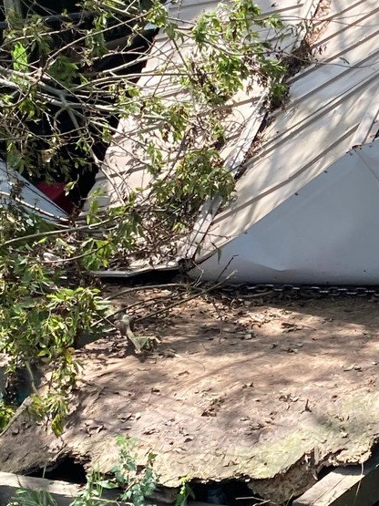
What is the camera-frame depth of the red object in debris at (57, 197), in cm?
805.5
